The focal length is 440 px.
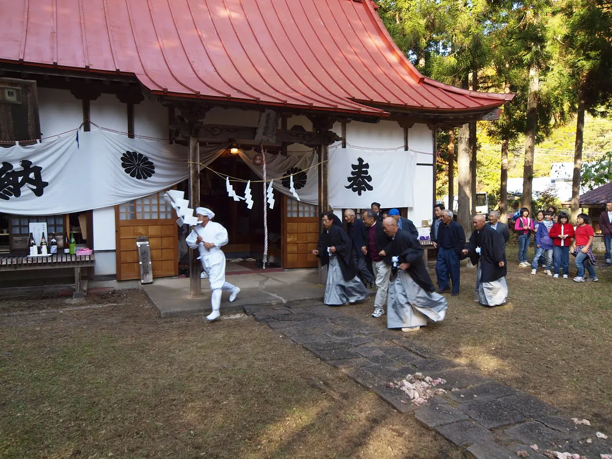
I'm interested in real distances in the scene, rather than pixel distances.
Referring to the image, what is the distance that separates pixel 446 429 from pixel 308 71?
8.23 metres

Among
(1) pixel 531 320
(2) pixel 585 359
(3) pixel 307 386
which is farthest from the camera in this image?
(1) pixel 531 320

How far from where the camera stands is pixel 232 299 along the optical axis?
7.31 m

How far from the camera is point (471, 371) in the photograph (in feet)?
15.5

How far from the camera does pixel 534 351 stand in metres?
5.41

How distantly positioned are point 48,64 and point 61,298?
401 centimetres

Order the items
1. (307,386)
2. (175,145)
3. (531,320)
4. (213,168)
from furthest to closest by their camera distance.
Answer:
1. (213,168)
2. (175,145)
3. (531,320)
4. (307,386)

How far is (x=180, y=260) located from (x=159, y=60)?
449 centimetres

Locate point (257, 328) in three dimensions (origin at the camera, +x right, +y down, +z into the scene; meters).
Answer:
(-0.68, 1.41, 6.30)

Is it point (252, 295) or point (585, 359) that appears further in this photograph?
point (252, 295)

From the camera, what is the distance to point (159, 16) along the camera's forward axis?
9688 millimetres

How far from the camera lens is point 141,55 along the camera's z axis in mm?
8492

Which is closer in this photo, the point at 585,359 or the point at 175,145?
the point at 585,359

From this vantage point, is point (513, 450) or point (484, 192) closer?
point (513, 450)

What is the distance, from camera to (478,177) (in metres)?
33.6

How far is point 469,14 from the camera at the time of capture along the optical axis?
13.8 m

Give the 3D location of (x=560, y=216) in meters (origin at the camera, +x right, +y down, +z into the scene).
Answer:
(5.80, -0.30, 10.09)

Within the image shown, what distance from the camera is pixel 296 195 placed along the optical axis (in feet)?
31.1

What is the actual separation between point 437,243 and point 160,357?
5730 millimetres

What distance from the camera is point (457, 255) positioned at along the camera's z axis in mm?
8461

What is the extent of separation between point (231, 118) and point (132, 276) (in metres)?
3.83

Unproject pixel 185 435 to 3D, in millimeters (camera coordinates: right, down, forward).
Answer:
(-935, 1601, 3445)

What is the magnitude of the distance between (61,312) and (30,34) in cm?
508
